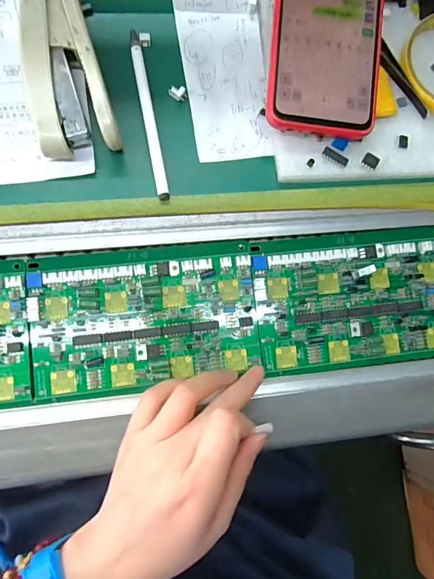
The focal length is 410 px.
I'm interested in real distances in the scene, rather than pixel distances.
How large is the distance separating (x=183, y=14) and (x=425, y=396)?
0.332 metres

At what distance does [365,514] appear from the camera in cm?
109.7

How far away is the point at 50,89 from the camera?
259 mm

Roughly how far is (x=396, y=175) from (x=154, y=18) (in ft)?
0.696

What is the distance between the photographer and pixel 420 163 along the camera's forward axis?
30.0cm

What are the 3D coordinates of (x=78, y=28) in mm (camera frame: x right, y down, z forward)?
(-88, -167, 258)

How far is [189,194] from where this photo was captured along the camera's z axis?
0.283m

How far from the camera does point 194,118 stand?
0.294 meters

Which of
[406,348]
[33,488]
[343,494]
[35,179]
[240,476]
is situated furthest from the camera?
[343,494]

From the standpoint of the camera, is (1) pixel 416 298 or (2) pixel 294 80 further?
(1) pixel 416 298

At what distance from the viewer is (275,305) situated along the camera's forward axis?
0.969 feet

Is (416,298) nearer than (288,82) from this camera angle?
No

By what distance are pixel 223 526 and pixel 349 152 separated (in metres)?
0.259

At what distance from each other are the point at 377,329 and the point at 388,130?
0.485 ft

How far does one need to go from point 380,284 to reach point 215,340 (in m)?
0.133

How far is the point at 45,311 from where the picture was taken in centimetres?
27.5

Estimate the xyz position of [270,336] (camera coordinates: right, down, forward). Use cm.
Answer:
(3.8, 3.4, 29.3)

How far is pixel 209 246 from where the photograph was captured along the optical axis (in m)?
0.297

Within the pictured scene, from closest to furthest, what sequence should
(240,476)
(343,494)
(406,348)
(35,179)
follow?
(240,476), (35,179), (406,348), (343,494)

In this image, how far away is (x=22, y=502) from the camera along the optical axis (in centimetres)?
38.9

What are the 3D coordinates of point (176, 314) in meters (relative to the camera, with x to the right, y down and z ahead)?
(-0.028, 0.018, 0.287)

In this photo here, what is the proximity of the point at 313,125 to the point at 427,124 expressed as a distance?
94mm
